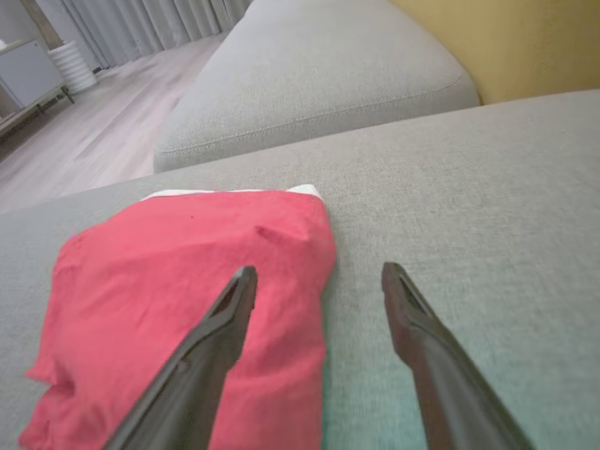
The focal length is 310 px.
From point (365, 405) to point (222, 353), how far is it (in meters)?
0.09

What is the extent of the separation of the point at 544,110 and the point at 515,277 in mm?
210

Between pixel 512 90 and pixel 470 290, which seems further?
pixel 512 90

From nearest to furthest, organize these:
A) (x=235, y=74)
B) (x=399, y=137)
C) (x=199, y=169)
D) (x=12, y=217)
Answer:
(x=399, y=137) < (x=199, y=169) < (x=12, y=217) < (x=235, y=74)

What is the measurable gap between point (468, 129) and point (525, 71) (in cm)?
22.6

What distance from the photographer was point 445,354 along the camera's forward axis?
0.07m

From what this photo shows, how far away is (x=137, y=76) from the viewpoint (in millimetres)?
2761

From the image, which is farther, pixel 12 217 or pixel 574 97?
pixel 12 217

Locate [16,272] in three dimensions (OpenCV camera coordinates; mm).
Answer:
(-260, 44, 283)

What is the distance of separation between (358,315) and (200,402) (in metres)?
0.11

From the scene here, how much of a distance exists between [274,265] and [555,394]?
131 millimetres

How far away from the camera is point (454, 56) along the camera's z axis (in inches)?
22.16

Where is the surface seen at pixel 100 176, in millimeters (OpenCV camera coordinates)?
(-886, -213, 1417)

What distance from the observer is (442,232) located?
7.44 inches

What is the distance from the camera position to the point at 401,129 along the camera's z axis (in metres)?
0.31

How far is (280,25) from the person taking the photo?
85.4cm

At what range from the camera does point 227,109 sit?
1.759 feet

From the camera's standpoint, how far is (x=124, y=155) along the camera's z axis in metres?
1.50

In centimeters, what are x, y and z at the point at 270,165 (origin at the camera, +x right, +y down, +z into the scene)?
(-2.9, -5.8, 31.0)

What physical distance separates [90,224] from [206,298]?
247mm

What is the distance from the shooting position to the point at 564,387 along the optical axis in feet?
0.38

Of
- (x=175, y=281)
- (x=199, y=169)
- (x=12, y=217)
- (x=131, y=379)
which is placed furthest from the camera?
(x=12, y=217)

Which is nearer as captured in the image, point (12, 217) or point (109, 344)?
point (109, 344)
